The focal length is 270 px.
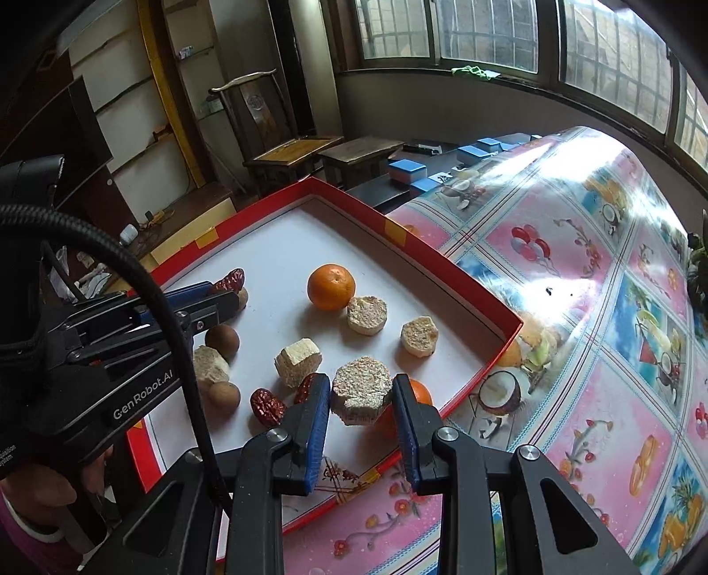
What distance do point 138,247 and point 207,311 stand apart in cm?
169.7

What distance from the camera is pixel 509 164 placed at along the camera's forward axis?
25.9 cm

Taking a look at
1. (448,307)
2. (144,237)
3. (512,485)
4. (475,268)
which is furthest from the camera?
(144,237)

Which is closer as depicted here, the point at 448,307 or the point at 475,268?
the point at 448,307

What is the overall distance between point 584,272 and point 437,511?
25.9 cm

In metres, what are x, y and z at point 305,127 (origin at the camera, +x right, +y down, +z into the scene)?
(-0.322, -1.193, 1.421)

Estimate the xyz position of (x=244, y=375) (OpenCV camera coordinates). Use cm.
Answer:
(-7.8, 4.2, 17.7)

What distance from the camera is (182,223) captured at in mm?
1268

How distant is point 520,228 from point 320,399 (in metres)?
0.247

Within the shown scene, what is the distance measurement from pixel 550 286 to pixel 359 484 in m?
0.224

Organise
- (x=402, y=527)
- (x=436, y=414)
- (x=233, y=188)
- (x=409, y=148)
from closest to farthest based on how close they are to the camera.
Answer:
(x=436, y=414) → (x=402, y=527) → (x=409, y=148) → (x=233, y=188)

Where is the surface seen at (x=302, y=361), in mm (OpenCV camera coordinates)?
(-31, 27, 151)

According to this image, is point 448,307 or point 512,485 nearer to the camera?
point 512,485

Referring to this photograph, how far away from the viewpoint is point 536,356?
16.8 cm

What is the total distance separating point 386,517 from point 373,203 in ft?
0.972

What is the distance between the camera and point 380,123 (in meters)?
1.412

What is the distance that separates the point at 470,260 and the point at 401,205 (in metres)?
0.103

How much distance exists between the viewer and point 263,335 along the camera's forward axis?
19.4 centimetres

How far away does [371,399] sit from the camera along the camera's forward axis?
10.9 centimetres

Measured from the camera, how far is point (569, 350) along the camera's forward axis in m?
0.165

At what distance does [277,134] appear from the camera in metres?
1.323

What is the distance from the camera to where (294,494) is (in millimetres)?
64

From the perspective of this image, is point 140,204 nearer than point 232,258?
No
